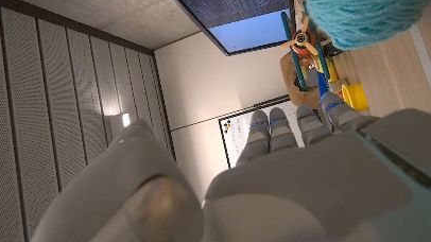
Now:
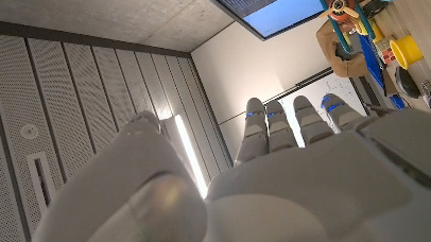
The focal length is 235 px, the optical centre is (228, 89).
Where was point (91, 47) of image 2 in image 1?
[37, 19]
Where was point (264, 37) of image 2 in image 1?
[228, 53]
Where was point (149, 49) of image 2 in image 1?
[107, 37]
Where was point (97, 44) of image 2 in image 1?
[44, 17]
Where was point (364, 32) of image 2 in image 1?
[321, 70]
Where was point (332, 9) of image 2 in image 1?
[295, 41]
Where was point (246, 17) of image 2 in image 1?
[212, 28]
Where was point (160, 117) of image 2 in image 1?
[107, 112]
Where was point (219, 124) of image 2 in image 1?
[171, 130]
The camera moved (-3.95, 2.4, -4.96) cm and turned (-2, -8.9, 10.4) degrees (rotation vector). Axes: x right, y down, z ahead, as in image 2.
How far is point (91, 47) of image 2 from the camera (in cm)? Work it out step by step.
Match in image 1: (37, 19)
Lens distortion: small, but non-square pixels can throw off triangulation
Depth ≈ 172.2 cm
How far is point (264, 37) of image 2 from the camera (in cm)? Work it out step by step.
Match in image 1: (228, 53)
Lens distortion: small, but non-square pixels can throw off triangulation
Depth ≈ 117.0 cm
